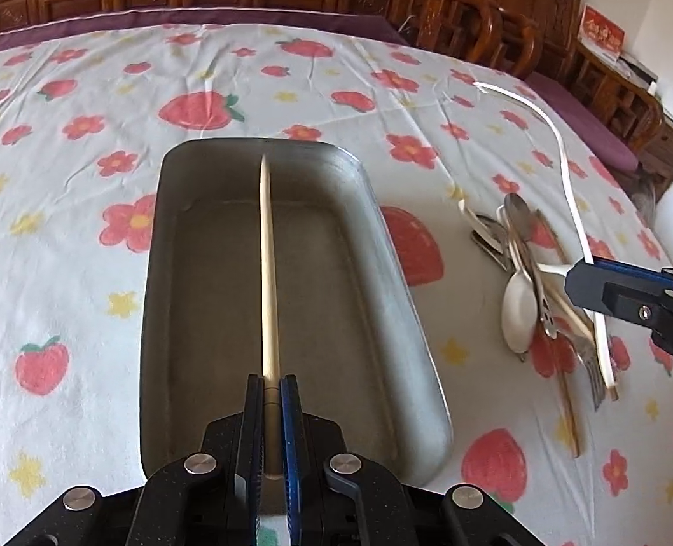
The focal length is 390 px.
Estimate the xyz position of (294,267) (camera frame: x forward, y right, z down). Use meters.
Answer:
(0.243, -0.026, -0.003)

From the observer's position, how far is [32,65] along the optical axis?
363 millimetres

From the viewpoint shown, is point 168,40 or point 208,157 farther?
point 168,40

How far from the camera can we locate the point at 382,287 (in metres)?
0.21

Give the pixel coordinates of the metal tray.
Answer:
(407,316)

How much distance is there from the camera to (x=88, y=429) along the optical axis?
0.499ft

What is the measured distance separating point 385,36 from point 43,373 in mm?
1112

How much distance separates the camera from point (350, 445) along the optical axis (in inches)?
7.27

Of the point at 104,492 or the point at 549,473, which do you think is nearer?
the point at 104,492

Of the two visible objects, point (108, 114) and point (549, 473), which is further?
point (108, 114)

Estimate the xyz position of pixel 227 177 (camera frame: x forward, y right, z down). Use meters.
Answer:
(0.245, -0.070, -0.064)

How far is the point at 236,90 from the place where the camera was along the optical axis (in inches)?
14.75

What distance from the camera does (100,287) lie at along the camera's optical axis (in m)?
0.20

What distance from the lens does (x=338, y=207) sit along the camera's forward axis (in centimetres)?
27.0

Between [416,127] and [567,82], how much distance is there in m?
1.40

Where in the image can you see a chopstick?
(267,265)

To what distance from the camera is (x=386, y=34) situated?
96.6 cm

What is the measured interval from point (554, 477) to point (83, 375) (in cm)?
28.6

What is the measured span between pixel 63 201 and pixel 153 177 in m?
0.07
